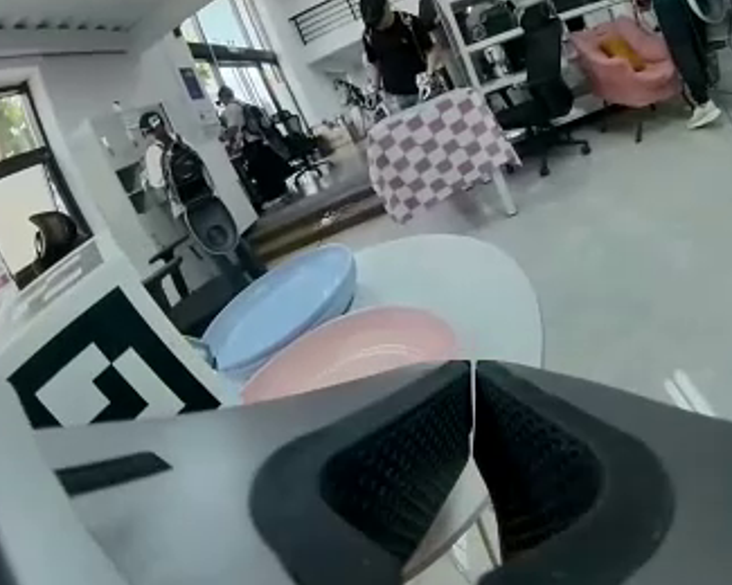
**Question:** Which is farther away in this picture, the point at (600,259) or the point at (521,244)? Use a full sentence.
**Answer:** Between the point at (521,244) and the point at (600,259), the one that lies farther from the camera is the point at (521,244).

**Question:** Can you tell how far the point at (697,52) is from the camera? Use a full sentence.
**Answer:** The camera is separated from the point at (697,52) by 100.3 cm.

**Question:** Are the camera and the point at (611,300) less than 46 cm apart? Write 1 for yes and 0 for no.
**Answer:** 0

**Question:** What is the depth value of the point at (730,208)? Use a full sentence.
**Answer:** Judging by eye, the point at (730,208) is 81.2 cm from the camera.

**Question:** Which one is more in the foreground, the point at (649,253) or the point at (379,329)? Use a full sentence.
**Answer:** Of the point at (649,253) and the point at (379,329), the one in front from the camera's view is the point at (379,329).

